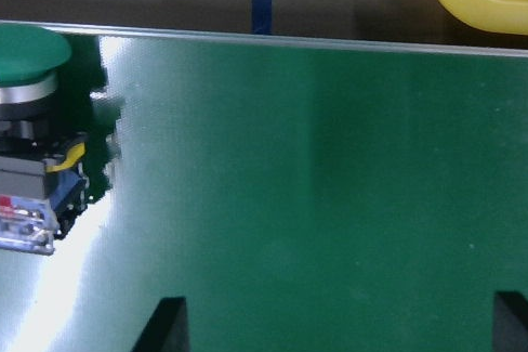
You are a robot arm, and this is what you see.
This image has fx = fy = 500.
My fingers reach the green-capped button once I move 11.0 cm to the left, 8.0 cm up and 1.5 cm forward.
